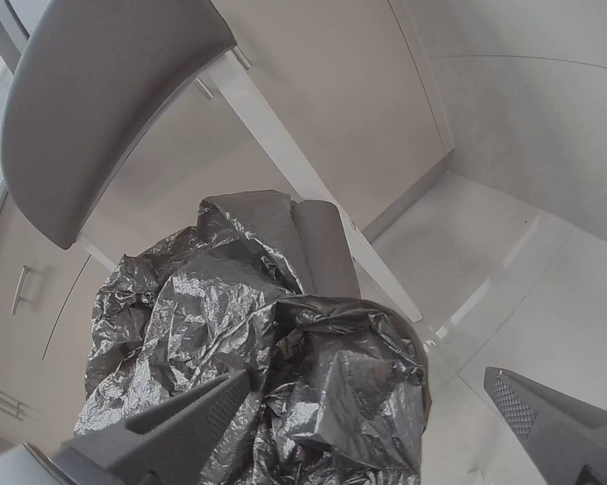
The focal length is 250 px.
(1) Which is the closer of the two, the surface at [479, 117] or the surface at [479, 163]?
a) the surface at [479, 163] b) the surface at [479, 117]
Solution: b
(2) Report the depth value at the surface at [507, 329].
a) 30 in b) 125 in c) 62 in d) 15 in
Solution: d
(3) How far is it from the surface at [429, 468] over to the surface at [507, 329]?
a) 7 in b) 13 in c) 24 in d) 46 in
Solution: b
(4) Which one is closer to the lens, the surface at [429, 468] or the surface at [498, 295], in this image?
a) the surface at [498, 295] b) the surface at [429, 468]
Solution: b
